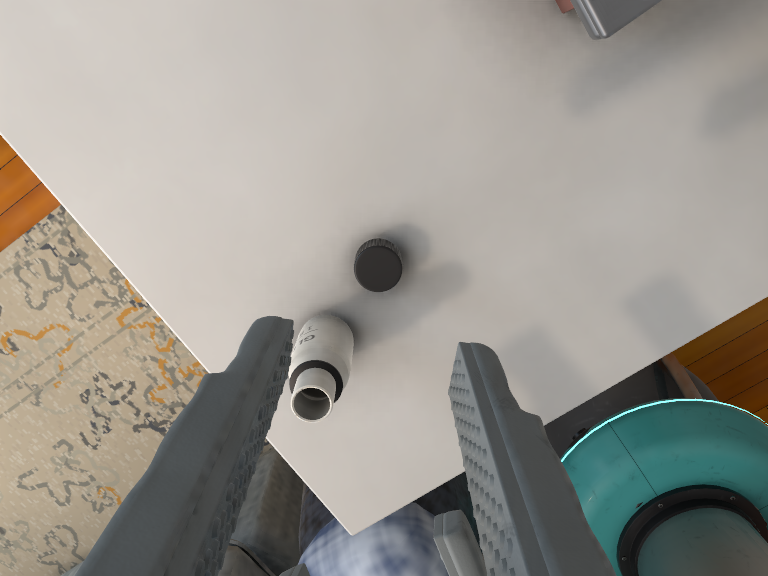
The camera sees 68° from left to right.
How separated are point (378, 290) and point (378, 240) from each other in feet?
0.080

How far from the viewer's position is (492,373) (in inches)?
5.77

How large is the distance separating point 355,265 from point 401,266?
0.071ft

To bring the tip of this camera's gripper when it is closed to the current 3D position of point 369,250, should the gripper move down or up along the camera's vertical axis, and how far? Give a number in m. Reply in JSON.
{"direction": "up", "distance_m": 0.037}

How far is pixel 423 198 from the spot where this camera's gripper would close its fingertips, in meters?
0.128

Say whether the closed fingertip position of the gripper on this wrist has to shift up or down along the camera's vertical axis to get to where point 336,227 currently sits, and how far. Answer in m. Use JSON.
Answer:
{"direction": "up", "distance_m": 0.049}

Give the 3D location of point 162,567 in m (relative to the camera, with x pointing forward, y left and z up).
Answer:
(0.076, 0.029, -0.037)

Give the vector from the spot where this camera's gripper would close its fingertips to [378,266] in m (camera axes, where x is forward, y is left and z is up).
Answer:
(0.103, -0.001, 0.030)

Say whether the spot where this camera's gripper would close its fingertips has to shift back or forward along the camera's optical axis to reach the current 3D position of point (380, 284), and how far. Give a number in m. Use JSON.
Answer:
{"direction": "forward", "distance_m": 0.106}

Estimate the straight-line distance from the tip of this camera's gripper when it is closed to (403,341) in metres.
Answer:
0.133

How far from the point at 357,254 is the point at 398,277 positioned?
2.3 cm

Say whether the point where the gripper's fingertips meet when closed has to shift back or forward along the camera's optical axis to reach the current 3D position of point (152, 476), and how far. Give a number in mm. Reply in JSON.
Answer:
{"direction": "back", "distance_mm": 74}

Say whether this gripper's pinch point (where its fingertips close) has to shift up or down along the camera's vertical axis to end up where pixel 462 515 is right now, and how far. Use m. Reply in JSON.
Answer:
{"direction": "down", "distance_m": 0.062}

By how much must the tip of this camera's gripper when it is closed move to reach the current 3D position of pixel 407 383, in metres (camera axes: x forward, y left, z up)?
(0.140, -0.016, -0.031)

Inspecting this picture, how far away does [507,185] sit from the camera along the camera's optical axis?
27.5 cm

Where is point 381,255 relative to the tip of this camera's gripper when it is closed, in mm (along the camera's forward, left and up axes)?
(102, -2, 35)

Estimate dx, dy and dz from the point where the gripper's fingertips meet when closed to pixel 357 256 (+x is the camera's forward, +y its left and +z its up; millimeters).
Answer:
(105, 9, 35)

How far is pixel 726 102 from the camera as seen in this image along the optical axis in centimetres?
26.3

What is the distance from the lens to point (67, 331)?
1082mm

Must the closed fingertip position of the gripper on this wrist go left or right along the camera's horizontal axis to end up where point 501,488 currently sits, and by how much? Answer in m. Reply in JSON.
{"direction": "right", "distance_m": 0.024}
